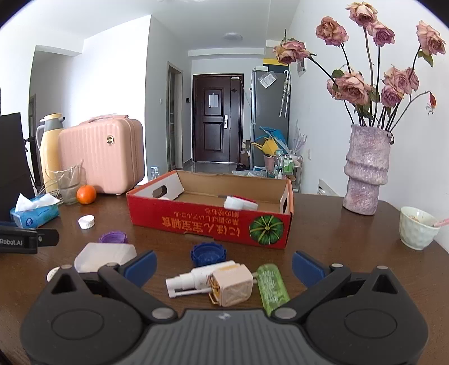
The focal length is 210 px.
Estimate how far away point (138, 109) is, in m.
2.492
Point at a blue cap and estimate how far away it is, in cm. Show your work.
Pixel: (206, 254)
Endpoints: (190, 256), (225, 250)
Span in pixels = sqrt((225 - 190)**2 + (256 - 250)**2) = 36 px
Real span ~ 5.4 cm
Distance from the camera = focal length * real span / span in pixels = 210 * 5.4 / 36 = 31.5 cm
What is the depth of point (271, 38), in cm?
272.1
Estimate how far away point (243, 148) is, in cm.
467.4
